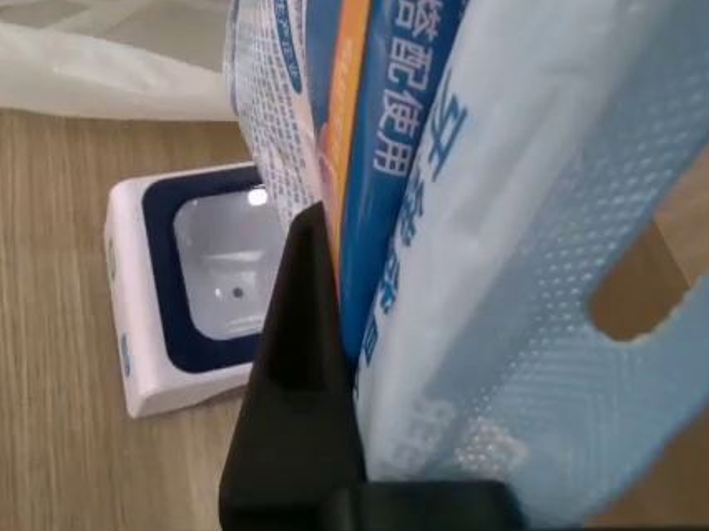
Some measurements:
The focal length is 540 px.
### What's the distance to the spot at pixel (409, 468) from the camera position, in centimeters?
approximately 6.7 cm

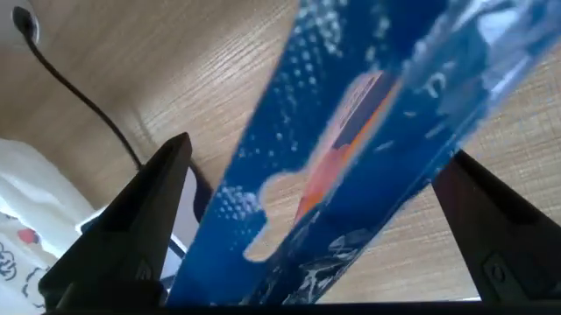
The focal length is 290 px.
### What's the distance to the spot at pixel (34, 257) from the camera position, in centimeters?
approximately 34.9 cm

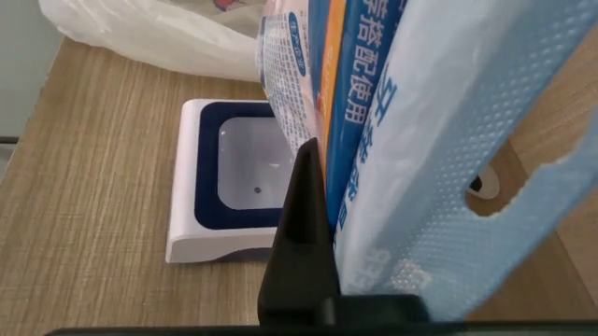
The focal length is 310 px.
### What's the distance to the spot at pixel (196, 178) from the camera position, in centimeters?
approximately 17.1 cm

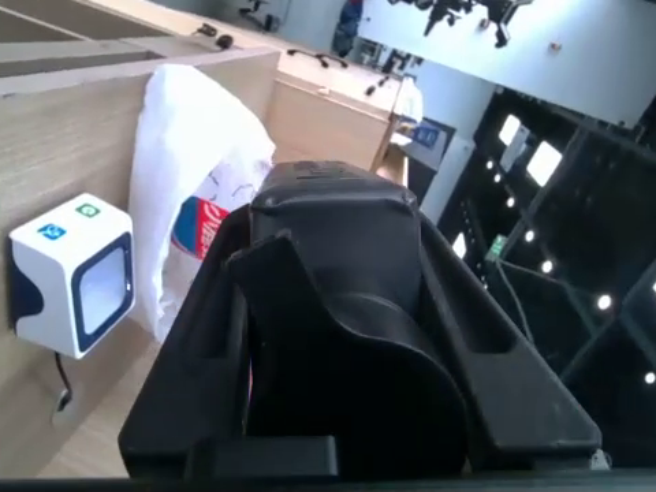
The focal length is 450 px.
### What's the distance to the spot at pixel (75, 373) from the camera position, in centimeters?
approximately 53.7 cm

